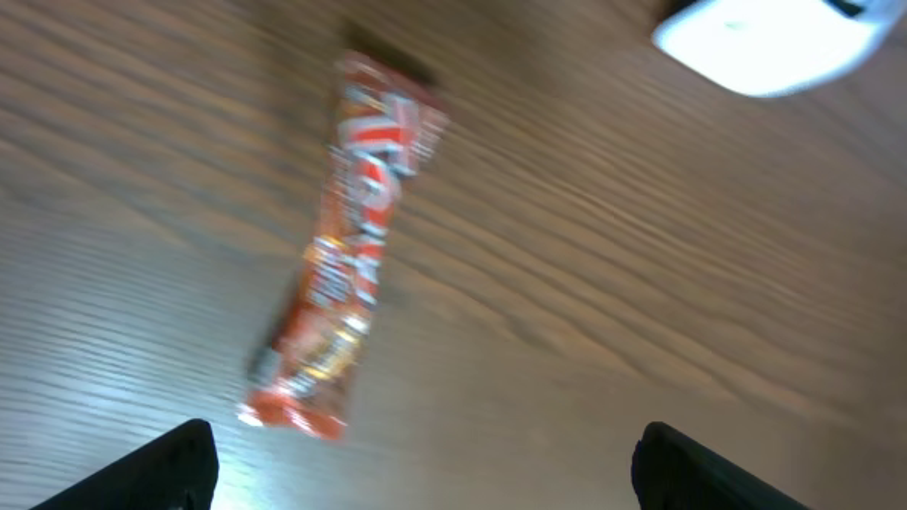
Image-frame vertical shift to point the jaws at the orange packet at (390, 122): Up.
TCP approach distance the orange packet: 5.6 inches.
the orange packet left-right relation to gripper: Left.
